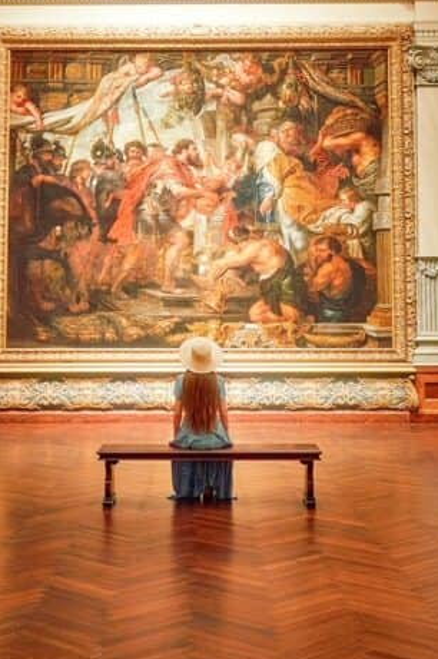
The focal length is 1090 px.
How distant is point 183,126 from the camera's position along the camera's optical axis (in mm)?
13135

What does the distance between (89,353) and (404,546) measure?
23.6 ft

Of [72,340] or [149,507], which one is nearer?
[149,507]

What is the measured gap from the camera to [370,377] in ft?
43.4

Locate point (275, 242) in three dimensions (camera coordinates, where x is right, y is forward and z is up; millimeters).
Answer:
(681, 13147, 1049)

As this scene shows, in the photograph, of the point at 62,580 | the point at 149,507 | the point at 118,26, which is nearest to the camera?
the point at 62,580

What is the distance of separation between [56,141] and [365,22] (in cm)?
410

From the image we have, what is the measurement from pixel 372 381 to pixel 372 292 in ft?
3.46

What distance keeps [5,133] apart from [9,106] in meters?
0.35

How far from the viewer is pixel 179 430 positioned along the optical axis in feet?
25.9

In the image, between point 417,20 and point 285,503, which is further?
point 417,20

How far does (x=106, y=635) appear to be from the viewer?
476 cm

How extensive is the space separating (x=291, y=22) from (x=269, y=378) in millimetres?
4366

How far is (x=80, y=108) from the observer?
1313 cm

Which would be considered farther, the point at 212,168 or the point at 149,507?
the point at 212,168

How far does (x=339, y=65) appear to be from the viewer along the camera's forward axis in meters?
13.2

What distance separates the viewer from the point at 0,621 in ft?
16.3

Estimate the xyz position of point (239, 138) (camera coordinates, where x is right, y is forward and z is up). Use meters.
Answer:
(0.26, 13.16, 2.33)

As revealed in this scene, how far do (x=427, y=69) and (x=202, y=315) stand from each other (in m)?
4.07

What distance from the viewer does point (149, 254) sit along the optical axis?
516 inches

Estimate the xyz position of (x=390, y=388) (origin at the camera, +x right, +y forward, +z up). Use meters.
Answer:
(2.03, 13.24, -0.68)

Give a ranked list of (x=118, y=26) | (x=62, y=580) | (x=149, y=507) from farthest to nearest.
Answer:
(x=118, y=26) > (x=149, y=507) > (x=62, y=580)

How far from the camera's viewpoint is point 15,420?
13077mm
